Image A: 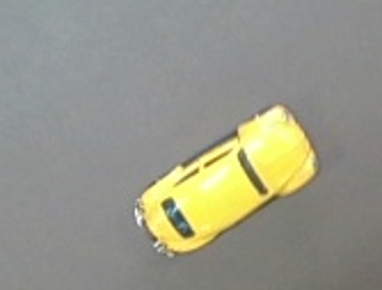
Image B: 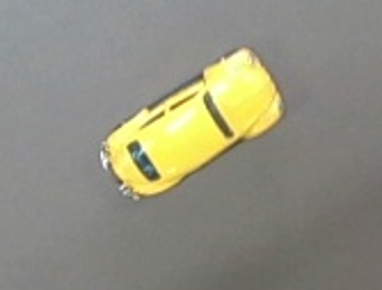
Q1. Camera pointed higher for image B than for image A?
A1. No

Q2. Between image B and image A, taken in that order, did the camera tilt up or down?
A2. Up

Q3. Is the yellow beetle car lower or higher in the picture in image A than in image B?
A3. Lower

